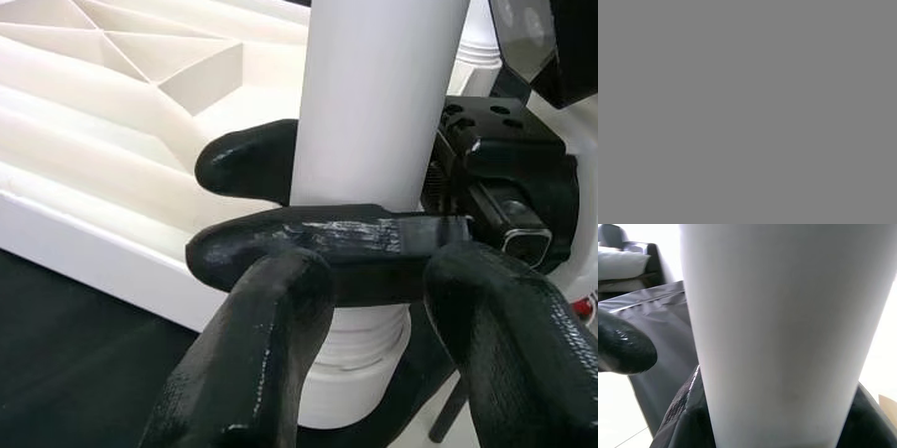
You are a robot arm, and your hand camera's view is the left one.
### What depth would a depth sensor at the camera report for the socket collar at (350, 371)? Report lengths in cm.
17.9 centimeters.

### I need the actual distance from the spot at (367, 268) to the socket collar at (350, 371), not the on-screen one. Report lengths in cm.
7.4 centimeters.

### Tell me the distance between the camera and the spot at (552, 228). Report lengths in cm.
13.4 centimeters.

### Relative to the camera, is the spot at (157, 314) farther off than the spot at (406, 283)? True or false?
True.

